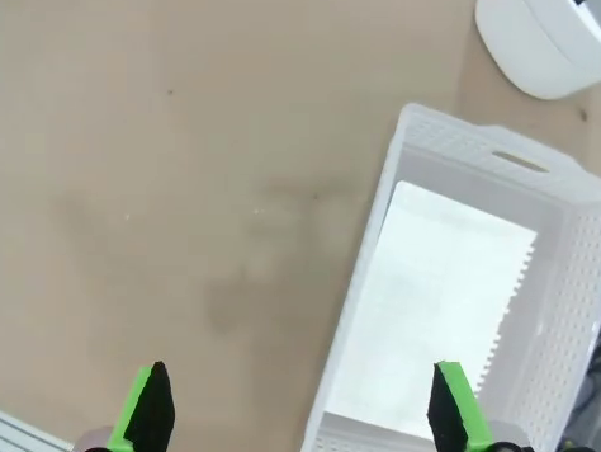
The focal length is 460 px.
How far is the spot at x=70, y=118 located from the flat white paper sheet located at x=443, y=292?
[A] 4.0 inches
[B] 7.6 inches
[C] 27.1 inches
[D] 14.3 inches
[D]
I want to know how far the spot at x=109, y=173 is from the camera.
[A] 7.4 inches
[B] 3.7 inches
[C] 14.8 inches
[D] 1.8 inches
[C]
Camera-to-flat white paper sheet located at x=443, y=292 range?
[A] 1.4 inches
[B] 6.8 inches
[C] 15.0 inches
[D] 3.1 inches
[C]
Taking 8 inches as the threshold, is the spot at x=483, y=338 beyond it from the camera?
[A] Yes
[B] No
[A]
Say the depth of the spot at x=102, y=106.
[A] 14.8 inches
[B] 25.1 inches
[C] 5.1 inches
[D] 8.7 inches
[A]
